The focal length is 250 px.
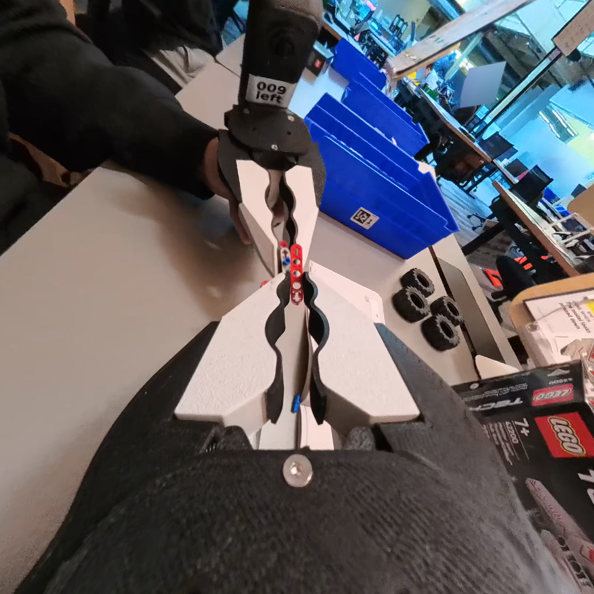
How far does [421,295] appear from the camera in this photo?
0.40 m

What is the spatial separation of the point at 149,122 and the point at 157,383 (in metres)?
0.29

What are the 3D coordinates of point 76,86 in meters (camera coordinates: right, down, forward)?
(-0.208, -0.198, 0.235)

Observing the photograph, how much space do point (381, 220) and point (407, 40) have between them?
20.375ft

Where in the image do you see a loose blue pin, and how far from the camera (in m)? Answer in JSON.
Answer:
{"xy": [295, 402], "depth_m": 0.222}

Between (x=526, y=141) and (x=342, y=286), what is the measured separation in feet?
23.14

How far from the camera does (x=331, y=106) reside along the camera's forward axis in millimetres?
469

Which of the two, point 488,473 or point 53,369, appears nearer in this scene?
point 488,473

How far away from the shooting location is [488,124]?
352.6 cm

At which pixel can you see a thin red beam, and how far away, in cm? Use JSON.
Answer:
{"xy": [296, 263], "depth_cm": 15.8}

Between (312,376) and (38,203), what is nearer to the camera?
(312,376)

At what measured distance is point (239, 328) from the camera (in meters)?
0.09

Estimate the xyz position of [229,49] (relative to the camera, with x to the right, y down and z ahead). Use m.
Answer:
(-0.169, -0.615, 0.620)

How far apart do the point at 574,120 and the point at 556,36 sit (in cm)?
370.5

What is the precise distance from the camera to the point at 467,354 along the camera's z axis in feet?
1.40

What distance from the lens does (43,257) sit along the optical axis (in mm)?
186

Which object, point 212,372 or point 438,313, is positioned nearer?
point 212,372

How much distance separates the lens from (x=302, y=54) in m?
0.17

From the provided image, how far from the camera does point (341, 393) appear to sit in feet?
0.23
